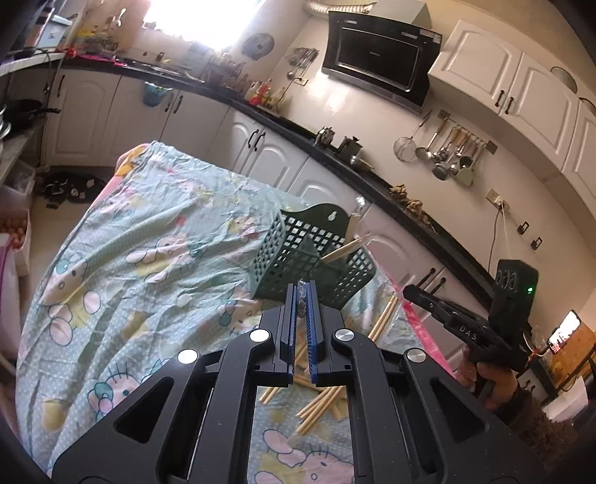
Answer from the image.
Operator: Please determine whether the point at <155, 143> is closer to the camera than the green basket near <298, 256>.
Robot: No
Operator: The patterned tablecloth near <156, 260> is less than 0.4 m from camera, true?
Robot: Yes
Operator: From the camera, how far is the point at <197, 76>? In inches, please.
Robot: 57.0 in
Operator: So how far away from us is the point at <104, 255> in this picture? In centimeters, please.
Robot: 22.5 cm
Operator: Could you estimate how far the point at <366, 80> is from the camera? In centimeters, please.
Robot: 128.6 cm
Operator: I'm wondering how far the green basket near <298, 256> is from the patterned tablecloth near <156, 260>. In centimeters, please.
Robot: 20.4 cm
